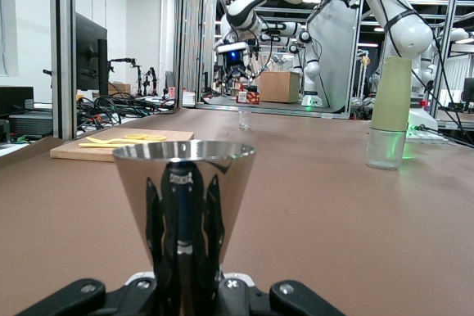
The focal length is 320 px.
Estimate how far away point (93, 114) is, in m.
1.19
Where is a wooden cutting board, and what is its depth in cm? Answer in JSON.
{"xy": [70, 150], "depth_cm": 60.7}
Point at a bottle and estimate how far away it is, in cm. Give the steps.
Pixel: (389, 123)
Endpoints: (382, 167), (399, 57)
Apparent size = √((399 - 382)² + (167 - 57)²) = 111 px
True size ≈ 22.9 cm
Distance = focal length × true size / apparent size = 320 × 22.9 / 111 = 66.0 cm
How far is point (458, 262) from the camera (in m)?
0.30
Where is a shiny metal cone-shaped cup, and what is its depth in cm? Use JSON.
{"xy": [183, 186], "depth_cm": 9.5}
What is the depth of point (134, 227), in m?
0.34
